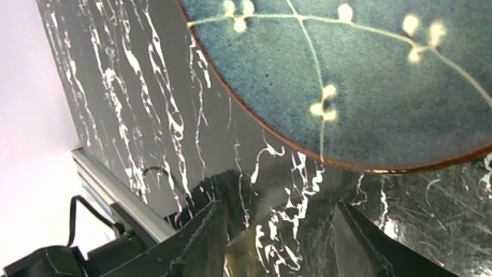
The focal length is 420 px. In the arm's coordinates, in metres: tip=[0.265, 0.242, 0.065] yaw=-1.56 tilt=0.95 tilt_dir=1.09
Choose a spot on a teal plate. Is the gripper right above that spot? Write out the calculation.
Teal plate: at (401, 32)
Going straight down, the gripper lands at: (381, 161)
Offset right in the picture ≈ 0.013 m
Offset up in the picture ≈ 0.058 m
Picture right, in the arm's axes = (cos(yaw), sin(yaw)) = (cos(-1.56), sin(-1.56)) = (0.011, -1.000)
Picture up, in the arm's axes = (-sin(yaw), cos(yaw)) = (1.000, 0.011)
Move = offset right × picture right + offset up × picture up = 0.013 × (0.011, -1.000) + 0.058 × (1.000, 0.011) = (0.058, -0.012) m
Target = tip + move = (0.265, 0.242) + (0.058, -0.012) = (0.323, 0.230) m
Length of the move = √(0.058² + (-0.012)²) = 0.059 m
Lined up (within 0.02 m)? 0.059 ≥ 0.02, so no
